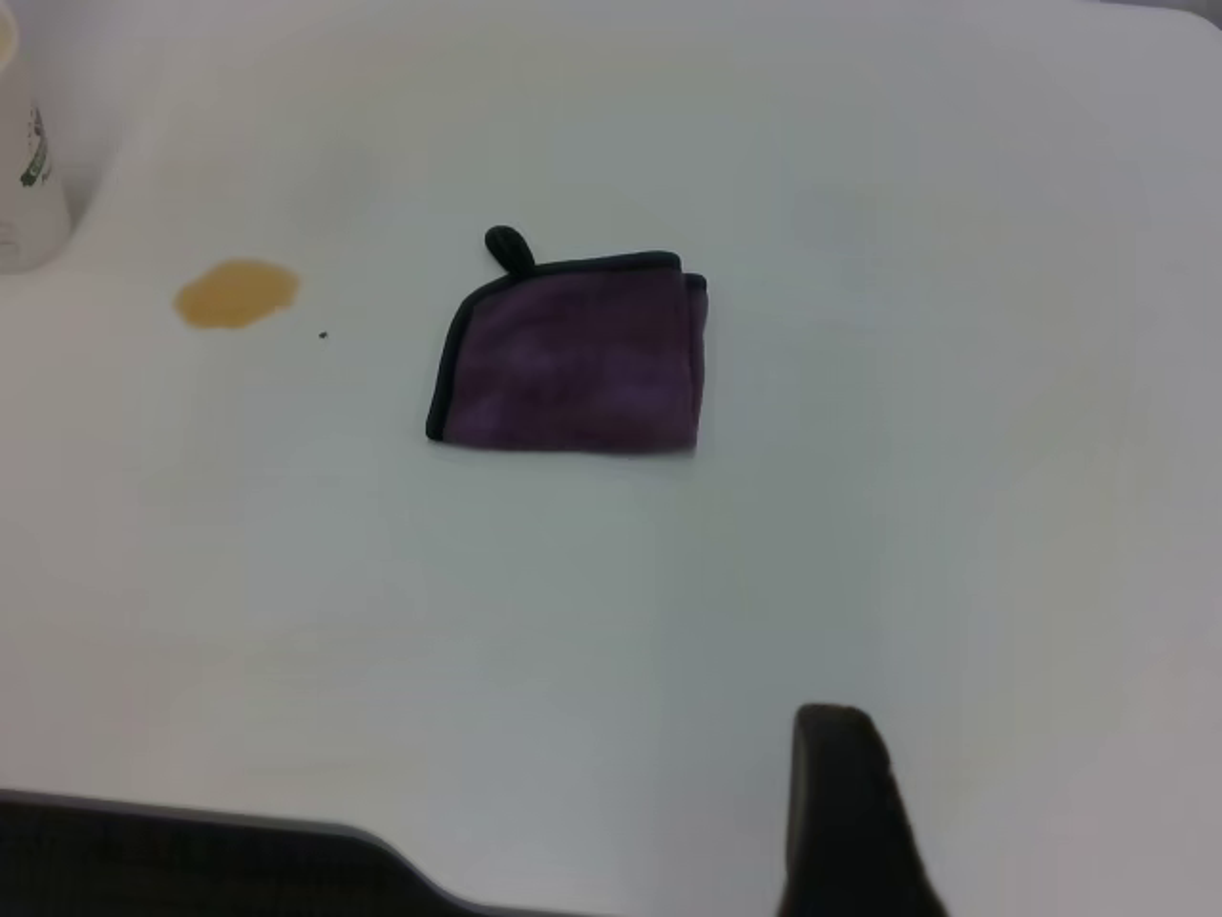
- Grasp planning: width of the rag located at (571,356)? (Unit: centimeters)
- about 12.9 cm
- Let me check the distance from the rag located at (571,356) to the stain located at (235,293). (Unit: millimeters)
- about 183 mm
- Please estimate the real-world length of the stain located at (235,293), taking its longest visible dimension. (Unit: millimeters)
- about 62 mm
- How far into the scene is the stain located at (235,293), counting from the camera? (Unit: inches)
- about 24.0 in
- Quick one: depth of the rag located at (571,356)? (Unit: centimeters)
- about 57.5 cm
